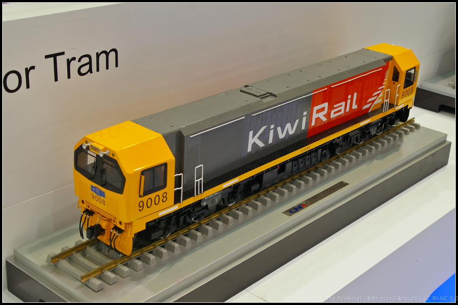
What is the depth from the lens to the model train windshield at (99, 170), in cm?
97.6
